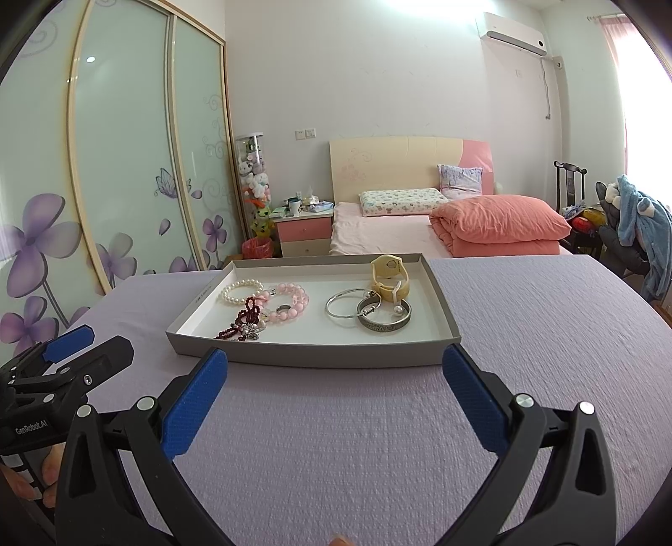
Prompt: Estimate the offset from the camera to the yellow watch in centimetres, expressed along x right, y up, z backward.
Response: 7.9, 1.0, -38.0

